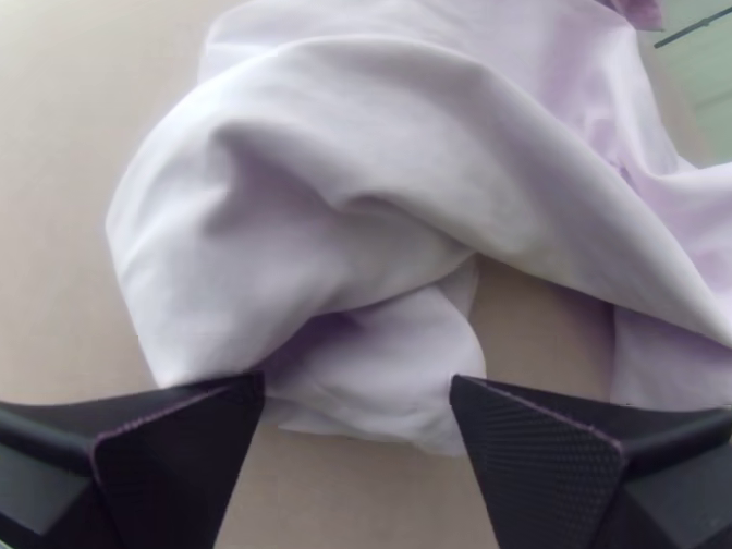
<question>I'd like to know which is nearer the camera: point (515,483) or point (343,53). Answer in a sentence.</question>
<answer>Point (515,483) is in front.</answer>
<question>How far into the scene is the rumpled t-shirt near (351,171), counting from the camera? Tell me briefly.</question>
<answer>Maybe 9.2 cm.</answer>
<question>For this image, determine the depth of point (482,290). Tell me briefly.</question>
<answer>18.8 cm or so.</answer>
